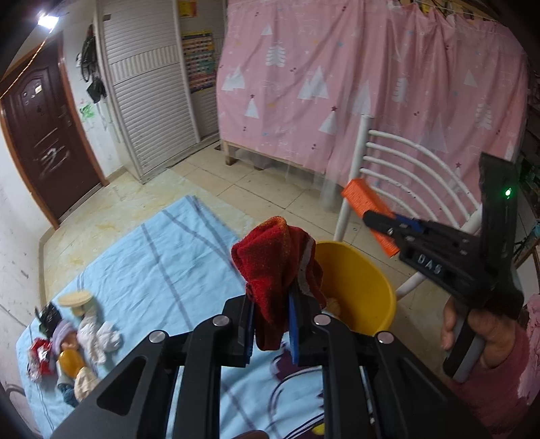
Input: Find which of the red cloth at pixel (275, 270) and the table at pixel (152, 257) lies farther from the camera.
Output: table
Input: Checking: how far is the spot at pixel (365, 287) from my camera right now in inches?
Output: 16.1
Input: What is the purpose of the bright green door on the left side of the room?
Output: The door on the left side of the room is dark brown rather than bright green, and its purpose is not evident.
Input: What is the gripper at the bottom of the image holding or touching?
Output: A red cloth.
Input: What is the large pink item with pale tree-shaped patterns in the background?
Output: It is a hanging fabric that resembles a curtain.
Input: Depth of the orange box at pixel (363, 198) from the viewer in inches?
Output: 8.0
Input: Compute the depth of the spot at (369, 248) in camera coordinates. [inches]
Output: 46.6
